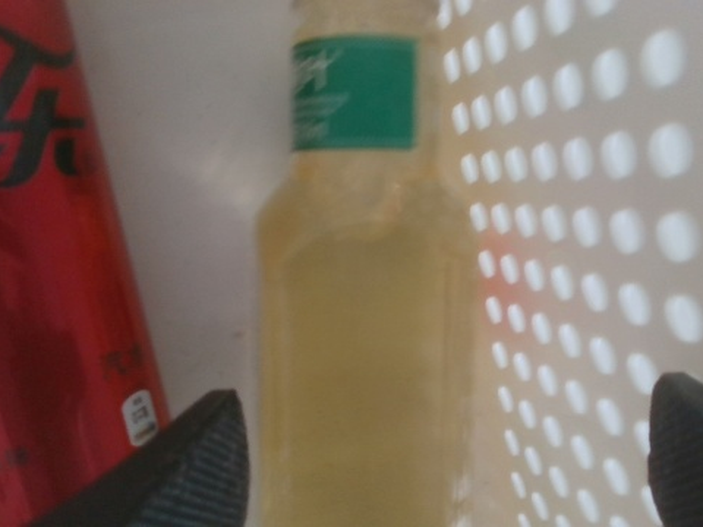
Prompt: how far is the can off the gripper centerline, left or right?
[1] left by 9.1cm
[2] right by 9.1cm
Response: 1

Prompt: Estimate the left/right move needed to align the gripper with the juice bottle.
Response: left by 2.0cm

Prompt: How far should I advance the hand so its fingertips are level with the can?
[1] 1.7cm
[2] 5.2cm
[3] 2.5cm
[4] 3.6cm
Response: 4

